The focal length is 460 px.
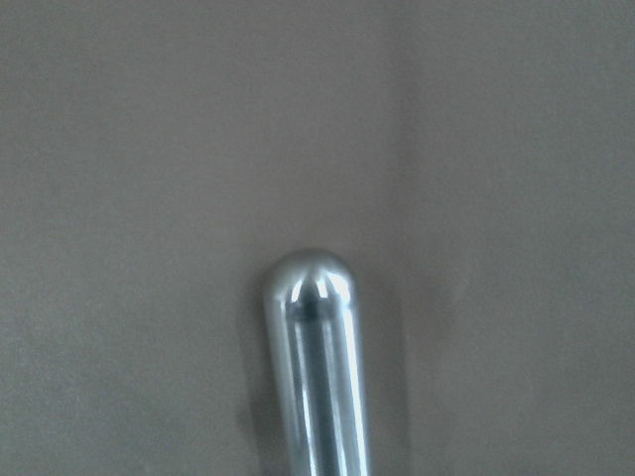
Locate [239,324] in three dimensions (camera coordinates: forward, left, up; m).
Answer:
(0.137, 0.023, -0.025)

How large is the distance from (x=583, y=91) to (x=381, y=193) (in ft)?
0.18

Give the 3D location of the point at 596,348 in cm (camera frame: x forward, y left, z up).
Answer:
(14.4, -8.7, -3.4)

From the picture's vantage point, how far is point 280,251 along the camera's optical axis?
0.13 metres

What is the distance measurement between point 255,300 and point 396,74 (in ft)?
0.24

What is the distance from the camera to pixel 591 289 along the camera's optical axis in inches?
5.36

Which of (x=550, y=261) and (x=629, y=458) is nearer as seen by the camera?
(x=550, y=261)

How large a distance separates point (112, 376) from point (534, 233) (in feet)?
0.43

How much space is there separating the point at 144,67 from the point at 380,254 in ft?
0.25

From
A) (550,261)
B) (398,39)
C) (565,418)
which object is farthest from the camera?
(565,418)

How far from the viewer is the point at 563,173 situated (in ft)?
0.40

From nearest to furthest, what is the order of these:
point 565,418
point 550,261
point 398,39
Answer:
point 398,39 < point 550,261 < point 565,418

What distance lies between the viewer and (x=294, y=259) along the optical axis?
0.415 feet

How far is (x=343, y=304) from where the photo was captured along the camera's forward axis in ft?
0.41

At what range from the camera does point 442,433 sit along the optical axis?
154mm

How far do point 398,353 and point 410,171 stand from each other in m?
0.06

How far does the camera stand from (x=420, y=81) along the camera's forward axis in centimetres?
11.4

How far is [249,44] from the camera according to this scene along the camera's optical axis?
110mm

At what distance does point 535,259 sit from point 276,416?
93mm

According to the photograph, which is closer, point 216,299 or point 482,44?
point 482,44

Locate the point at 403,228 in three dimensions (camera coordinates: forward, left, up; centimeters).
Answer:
(12.8, -2.4, 0.3)

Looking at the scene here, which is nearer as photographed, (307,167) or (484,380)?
(307,167)

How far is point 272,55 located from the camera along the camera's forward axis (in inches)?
4.36
